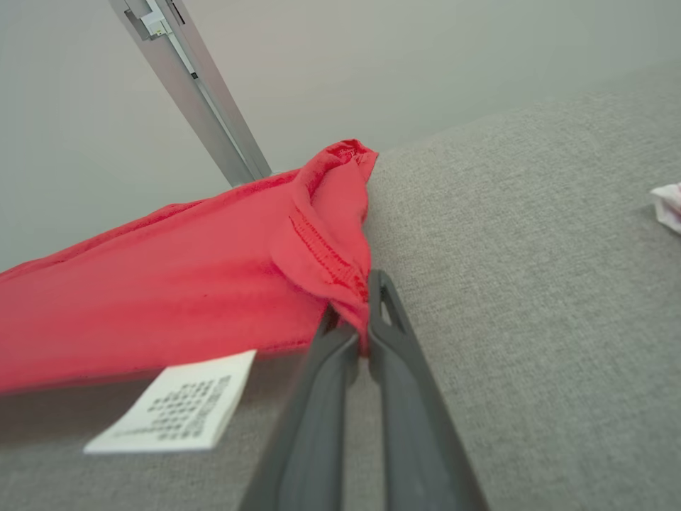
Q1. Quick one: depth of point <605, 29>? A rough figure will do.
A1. roughly 46 centimetres

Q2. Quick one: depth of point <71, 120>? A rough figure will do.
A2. roughly 50 centimetres

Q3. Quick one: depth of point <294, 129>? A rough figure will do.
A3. roughly 53 centimetres

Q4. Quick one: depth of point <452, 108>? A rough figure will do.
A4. roughly 52 centimetres

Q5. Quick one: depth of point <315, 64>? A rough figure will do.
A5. roughly 47 centimetres

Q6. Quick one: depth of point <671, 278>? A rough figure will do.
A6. roughly 13 centimetres

